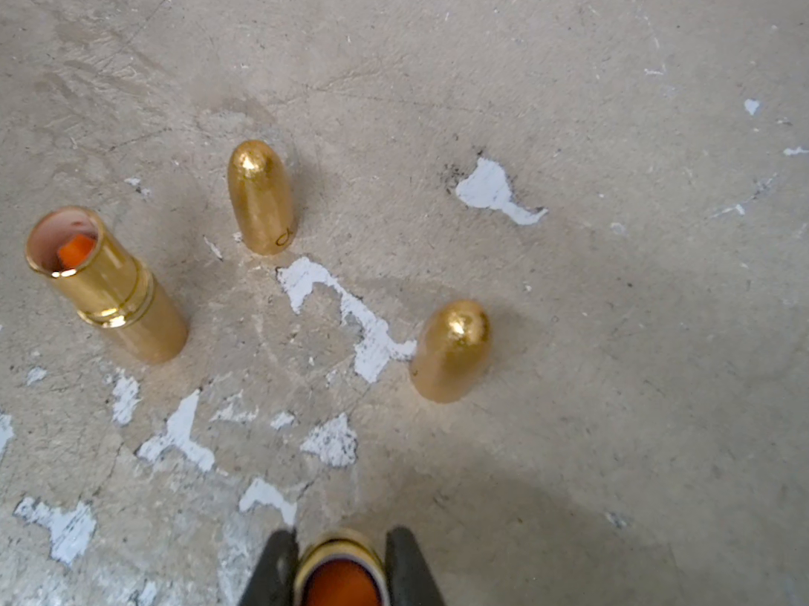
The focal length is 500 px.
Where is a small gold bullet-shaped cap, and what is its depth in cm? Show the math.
Location: (261, 197)
Endpoints: (231, 204), (291, 190)
Size in pixels = √((291 - 231)² + (204 - 190)²) = 62 px
Real size ≈ 1.8 cm
Depth = focal length × real size / size in pixels = 500 × 1.8 / 62 = 14.5 cm
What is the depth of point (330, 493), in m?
0.14
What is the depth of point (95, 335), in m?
0.16
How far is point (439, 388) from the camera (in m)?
0.14
